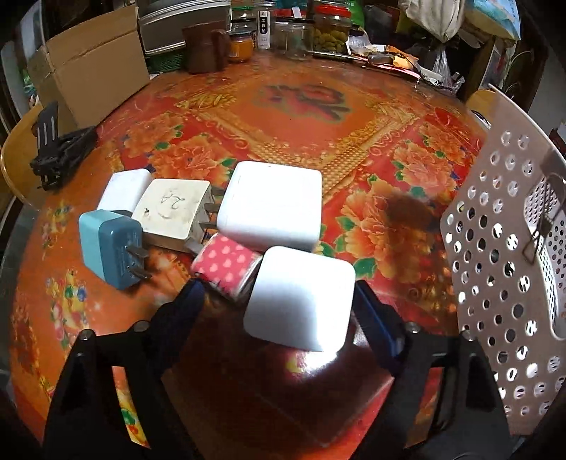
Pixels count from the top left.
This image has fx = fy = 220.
deeper of the teal plug and the point at (410,75): point at (410,75)
measured distance the point at (407,85) to the point at (449,170) (m): 0.327
point-to-point distance the point at (200,135)–the point at (132,187) (m): 0.108
pink dotted plug pixel: (226,266)
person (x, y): No person in view
